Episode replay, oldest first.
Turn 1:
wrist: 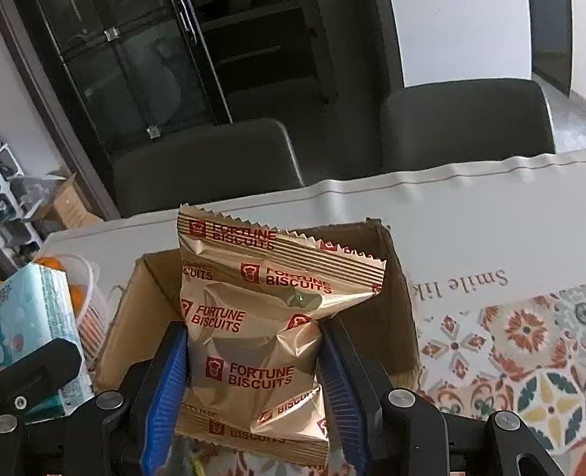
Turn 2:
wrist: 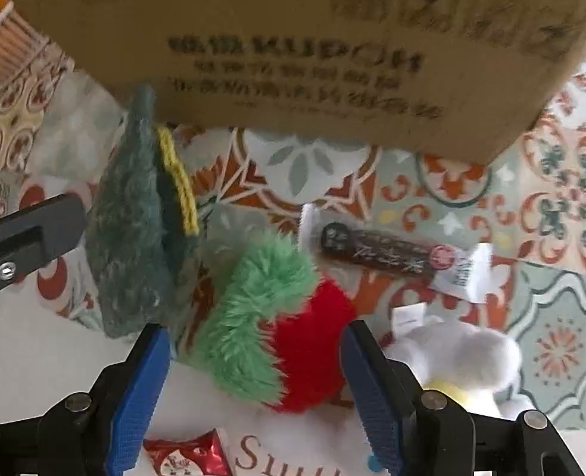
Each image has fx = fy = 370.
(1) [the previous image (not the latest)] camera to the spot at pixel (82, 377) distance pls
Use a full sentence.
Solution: The camera sees the spot at pixel (82, 377) at a depth of 13.3 cm.
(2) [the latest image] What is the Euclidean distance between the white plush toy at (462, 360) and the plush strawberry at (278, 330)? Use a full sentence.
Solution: The vector from the white plush toy at (462, 360) to the plush strawberry at (278, 330) has a length of 7.7 cm.
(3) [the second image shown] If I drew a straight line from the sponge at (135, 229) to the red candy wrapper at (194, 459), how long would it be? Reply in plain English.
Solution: Straight-line distance, the sponge at (135, 229) to the red candy wrapper at (194, 459): 13.3 cm.
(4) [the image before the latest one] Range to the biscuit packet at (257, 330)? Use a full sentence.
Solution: The photo places the biscuit packet at (257, 330) at a depth of 10.5 cm.
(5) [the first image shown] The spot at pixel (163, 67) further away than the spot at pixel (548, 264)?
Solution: yep
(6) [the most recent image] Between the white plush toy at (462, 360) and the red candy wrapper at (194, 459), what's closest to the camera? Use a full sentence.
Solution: Depth-wise, of the white plush toy at (462, 360) and the red candy wrapper at (194, 459), the nearer is the white plush toy.
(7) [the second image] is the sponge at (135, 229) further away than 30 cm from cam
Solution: nope
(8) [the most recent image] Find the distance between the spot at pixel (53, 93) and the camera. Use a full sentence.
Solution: In camera coordinates, the spot at pixel (53, 93) has a depth of 26.0 cm.
